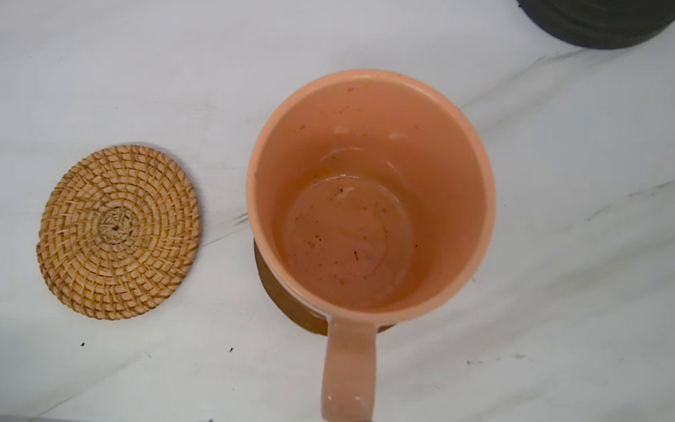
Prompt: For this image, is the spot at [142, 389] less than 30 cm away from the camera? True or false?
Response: true

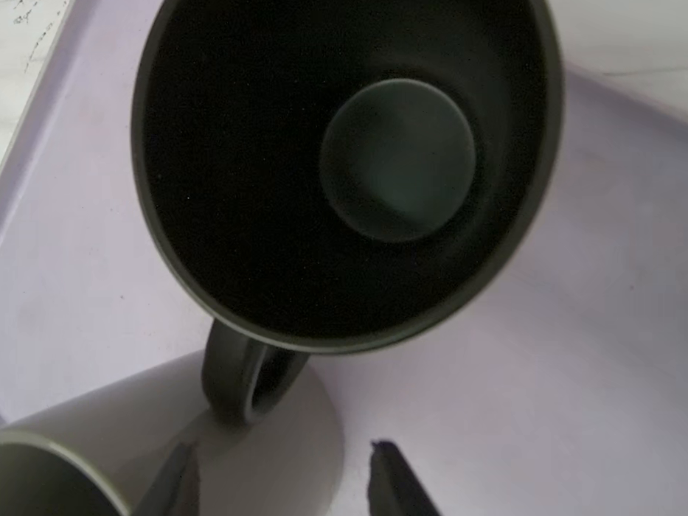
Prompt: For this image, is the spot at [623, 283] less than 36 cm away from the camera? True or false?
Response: true

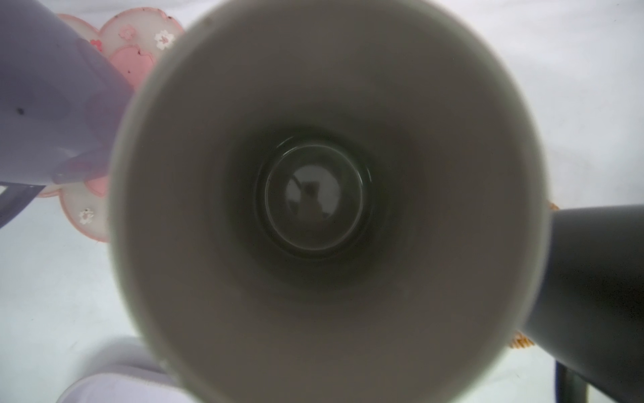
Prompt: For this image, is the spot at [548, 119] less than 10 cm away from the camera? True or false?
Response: false

